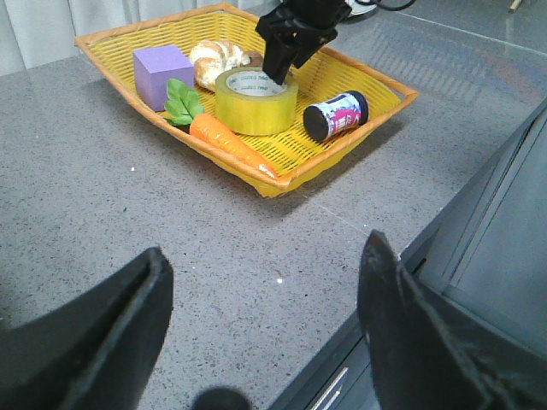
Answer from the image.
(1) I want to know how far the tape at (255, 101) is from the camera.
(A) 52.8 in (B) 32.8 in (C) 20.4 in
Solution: (C)
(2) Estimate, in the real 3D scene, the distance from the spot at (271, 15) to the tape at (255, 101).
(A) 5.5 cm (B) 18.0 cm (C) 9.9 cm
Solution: (C)
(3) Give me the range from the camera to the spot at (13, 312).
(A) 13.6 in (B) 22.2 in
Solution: (A)
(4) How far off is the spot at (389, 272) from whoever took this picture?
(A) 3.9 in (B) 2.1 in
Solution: (A)
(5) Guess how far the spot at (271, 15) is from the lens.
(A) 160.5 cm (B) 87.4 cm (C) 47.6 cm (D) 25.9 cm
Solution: (C)
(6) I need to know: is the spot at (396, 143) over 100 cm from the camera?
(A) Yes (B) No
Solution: (B)
